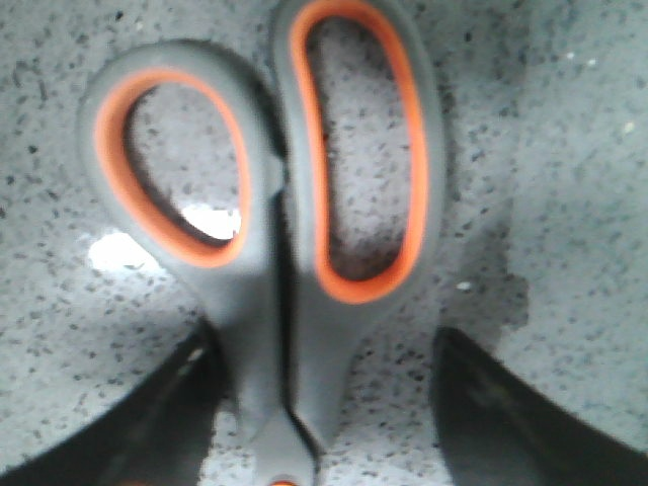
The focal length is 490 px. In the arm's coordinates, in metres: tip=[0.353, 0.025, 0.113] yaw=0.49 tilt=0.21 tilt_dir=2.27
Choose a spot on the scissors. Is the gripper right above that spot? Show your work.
Scissors: at (298, 351)
Where the gripper would land: (330, 367)
Gap right in the picture ≈ -0.007 m
Gap up in the picture ≈ 0.005 m
Picture right, in the arm's axes = (cos(yaw), sin(yaw)) = (cos(0.49), sin(0.49)) = (0.882, 0.471)
Picture up, in the arm's axes = (-sin(yaw), cos(yaw)) = (-0.471, 0.882)
Move = gap right × picture right + gap up × picture up = -0.007 × (0.882, 0.471) + 0.005 × (-0.471, 0.882) = (-0.009, 0.001) m
Goal = tip + move = (0.353, 0.025) + (-0.009, 0.001) = (0.344, 0.026) m
Length of the move = √((-0.009)² + 0.001²) = 0.009 m
Lined up (within 0.02 m)? 0.009 < 0.02, so yes
